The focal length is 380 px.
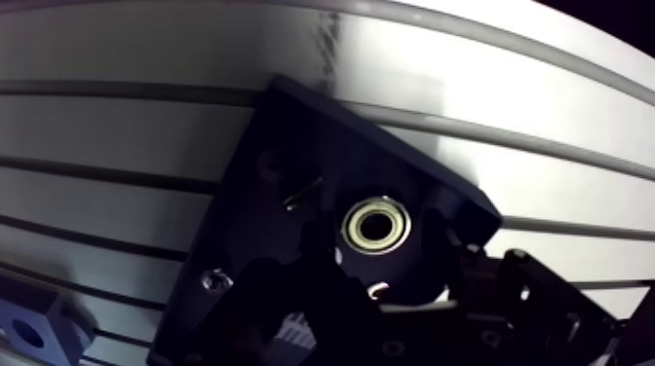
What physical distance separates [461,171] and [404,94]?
0.053 metres

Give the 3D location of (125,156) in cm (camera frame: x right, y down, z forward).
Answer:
(-10.1, -1.6, 18.3)

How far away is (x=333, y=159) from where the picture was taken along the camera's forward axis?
0.176 m

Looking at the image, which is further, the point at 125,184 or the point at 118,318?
the point at 118,318

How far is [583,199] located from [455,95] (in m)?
0.118

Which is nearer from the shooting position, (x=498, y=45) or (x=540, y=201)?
(x=498, y=45)

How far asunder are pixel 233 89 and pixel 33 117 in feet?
0.413

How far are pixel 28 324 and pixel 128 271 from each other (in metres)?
0.132

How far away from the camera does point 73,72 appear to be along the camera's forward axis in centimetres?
16.0

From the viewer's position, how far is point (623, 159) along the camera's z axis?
7.02 inches

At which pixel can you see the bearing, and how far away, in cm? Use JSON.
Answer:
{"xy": [378, 224], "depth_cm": 18.2}

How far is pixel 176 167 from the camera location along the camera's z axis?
0.609 ft

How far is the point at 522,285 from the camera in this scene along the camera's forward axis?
0.120 metres

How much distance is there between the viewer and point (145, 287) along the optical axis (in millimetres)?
227

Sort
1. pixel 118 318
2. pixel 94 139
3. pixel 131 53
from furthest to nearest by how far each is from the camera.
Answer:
pixel 118 318 > pixel 94 139 > pixel 131 53

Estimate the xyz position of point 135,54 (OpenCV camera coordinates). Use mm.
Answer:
(-86, -64, 158)

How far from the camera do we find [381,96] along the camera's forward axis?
6.60 inches

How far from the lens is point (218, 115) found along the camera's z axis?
0.173 m
